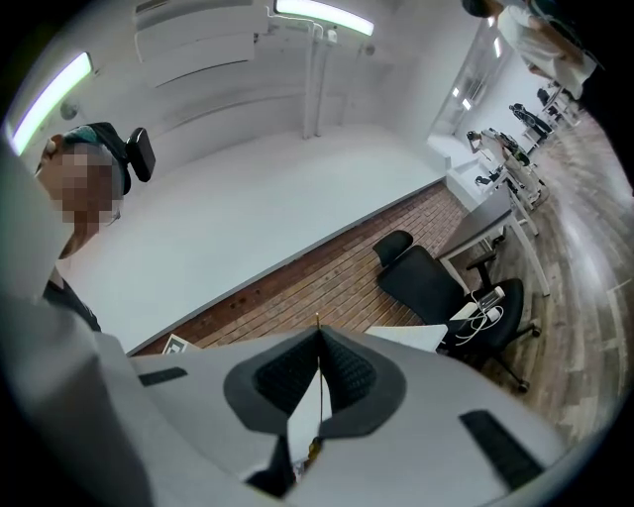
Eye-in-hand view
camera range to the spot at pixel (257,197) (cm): 114
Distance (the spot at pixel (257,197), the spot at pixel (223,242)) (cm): 46
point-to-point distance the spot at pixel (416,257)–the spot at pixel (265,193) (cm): 133
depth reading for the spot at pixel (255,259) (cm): 91
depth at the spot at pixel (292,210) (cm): 112
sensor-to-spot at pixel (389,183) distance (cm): 146
